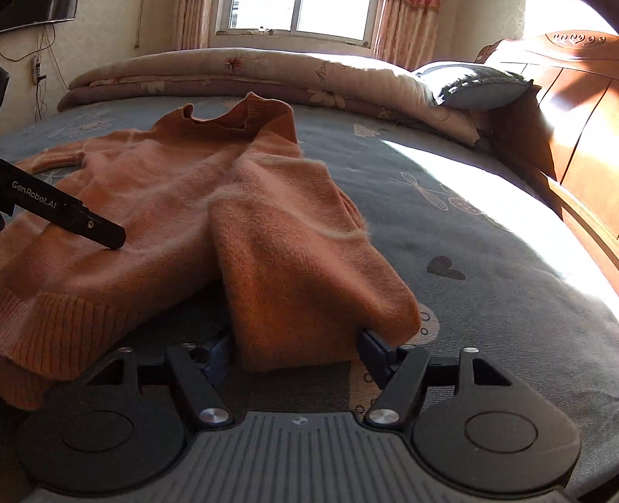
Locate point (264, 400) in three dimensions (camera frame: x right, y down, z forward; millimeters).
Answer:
(-20, 75, 149)

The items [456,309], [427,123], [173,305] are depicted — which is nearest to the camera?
[173,305]

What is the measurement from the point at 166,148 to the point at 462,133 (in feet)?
2.972

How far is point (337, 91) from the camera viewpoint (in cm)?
86.4

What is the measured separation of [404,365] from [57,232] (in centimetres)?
30.8

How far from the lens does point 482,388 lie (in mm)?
61

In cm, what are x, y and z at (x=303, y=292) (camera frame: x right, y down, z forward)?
(0.1, 1.2, 13.6)

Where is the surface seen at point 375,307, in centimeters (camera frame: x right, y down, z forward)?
(3.7, 2.0, 13.9)

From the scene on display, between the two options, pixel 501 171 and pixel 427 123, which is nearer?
pixel 501 171

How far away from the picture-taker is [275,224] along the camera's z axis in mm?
154

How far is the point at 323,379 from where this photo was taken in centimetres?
16.5

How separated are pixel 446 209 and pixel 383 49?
2.182 meters

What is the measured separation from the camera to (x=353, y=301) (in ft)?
0.446

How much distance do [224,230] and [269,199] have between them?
0.043 metres

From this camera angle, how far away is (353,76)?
2.640 feet

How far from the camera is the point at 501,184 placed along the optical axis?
21.65 inches

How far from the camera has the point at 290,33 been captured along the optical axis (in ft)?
6.406

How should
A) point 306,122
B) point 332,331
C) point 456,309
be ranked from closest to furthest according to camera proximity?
1. point 332,331
2. point 456,309
3. point 306,122

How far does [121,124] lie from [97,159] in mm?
351

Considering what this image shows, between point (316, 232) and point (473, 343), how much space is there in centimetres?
15.0

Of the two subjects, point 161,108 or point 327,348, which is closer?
point 327,348

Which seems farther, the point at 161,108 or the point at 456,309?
the point at 161,108

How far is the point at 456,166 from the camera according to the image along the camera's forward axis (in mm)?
570
